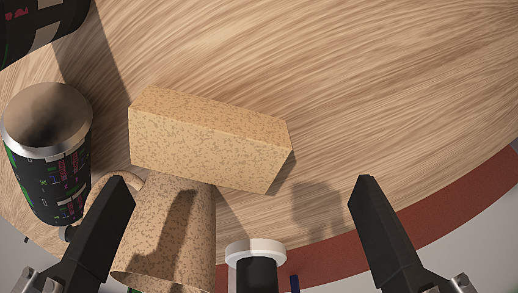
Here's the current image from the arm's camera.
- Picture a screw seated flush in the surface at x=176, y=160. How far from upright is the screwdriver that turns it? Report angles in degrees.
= 0
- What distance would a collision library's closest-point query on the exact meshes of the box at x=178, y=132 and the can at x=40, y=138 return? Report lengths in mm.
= 33
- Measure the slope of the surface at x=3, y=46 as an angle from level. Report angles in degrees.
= 89
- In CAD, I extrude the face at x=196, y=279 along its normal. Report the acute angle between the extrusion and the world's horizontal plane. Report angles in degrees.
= 0
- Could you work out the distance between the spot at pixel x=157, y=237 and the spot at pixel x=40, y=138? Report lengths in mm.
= 96
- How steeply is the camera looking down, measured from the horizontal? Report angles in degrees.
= 50
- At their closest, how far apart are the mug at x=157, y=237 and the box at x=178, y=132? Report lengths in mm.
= 16
